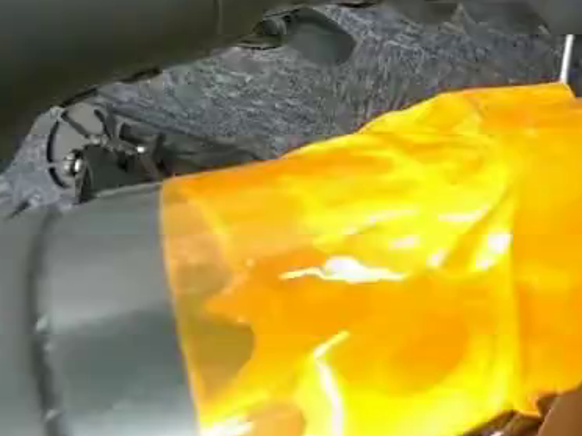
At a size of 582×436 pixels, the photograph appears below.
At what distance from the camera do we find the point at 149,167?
2.114ft

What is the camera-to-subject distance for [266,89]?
0.652m

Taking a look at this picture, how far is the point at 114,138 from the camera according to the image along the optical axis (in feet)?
2.159

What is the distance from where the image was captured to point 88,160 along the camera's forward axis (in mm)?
646

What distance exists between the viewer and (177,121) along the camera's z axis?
2.200 ft

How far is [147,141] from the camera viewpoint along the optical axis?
65.9cm

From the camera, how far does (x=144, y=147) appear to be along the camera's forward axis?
65.6 centimetres
